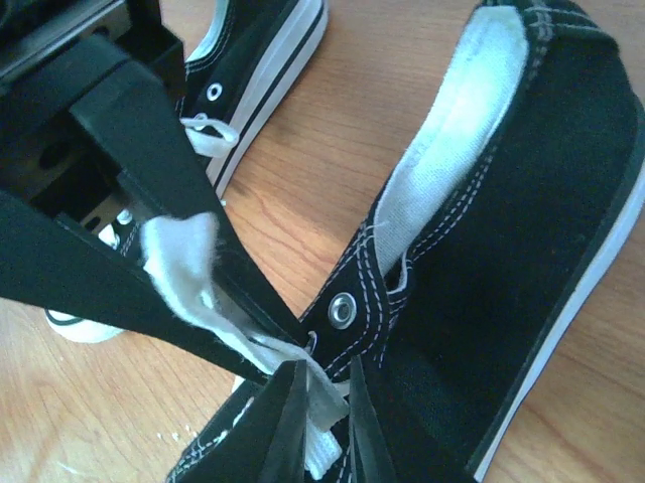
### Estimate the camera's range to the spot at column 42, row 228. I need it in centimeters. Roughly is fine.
About 7cm.

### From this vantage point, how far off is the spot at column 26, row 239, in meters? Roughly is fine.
About 0.07m.

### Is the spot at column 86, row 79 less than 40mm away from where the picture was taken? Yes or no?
No.

